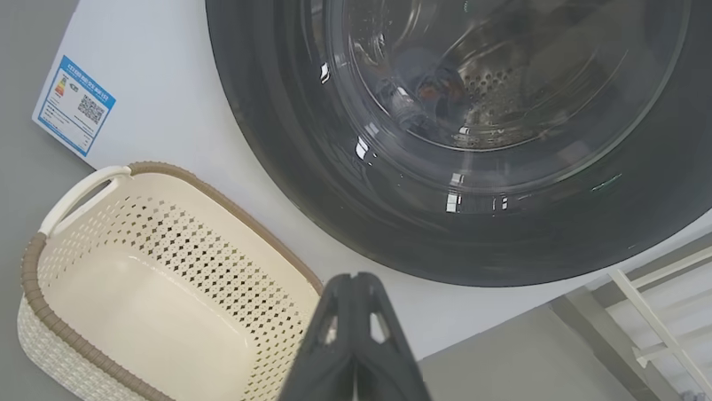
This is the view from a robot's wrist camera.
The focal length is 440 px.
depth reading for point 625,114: 36 cm
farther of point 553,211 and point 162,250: point 162,250
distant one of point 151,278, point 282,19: point 151,278
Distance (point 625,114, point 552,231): 12 cm
